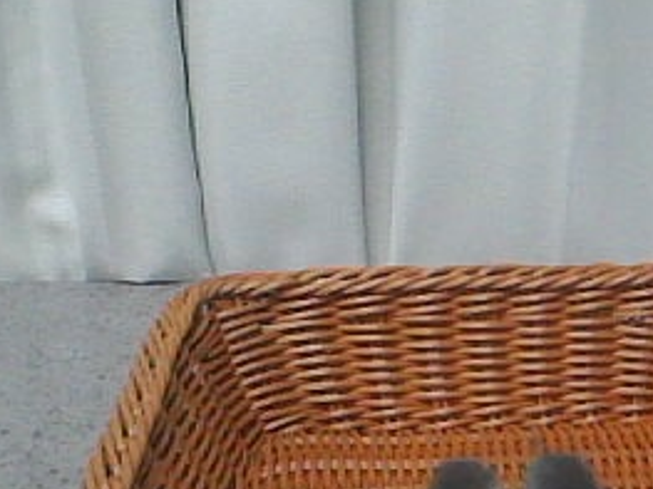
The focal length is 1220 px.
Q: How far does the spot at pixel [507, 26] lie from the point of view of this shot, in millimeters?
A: Approx. 583 mm
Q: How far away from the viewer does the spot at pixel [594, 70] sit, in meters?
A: Approx. 0.588 m
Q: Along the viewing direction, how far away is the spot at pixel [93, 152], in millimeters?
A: Approx. 623 mm
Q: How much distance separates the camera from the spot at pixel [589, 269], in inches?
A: Approx. 18.9 in
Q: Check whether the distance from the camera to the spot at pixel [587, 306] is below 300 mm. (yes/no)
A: No
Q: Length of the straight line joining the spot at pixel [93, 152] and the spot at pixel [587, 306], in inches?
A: Approx. 10.6 in
